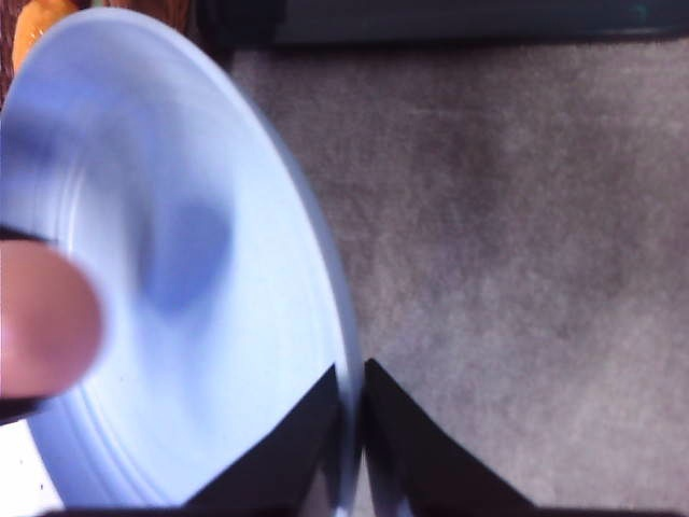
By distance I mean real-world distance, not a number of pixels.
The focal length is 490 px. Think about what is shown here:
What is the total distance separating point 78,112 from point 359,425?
0.484 feet

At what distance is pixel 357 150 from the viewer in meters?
0.23

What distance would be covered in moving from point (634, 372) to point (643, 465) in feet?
0.10

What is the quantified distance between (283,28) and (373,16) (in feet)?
0.18

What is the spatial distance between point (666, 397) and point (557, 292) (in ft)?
0.15

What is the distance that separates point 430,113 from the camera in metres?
0.20

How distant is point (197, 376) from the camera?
0.17 meters

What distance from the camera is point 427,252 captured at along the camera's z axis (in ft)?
0.67

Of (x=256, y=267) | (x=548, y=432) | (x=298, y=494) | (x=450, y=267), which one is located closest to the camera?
(x=298, y=494)

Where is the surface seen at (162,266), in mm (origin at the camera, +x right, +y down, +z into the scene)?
(-71, 3, 181)

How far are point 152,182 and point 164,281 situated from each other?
0.04 m

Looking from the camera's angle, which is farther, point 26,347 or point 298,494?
point 26,347

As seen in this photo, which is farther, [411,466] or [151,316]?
[151,316]

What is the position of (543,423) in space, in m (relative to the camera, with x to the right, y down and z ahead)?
(0.068, 0.060, 0.177)

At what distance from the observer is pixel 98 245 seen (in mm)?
198

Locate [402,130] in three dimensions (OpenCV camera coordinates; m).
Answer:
(0.021, -0.055, 0.211)

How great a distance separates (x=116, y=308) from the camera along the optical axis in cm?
19.9

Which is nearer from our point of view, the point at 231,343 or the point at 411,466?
the point at 411,466

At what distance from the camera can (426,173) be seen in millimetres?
204

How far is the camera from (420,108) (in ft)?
0.67

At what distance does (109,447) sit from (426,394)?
0.429 feet

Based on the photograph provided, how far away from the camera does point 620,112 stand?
0.16 m

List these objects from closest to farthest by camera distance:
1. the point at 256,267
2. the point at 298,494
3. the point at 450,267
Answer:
the point at 298,494 < the point at 256,267 < the point at 450,267
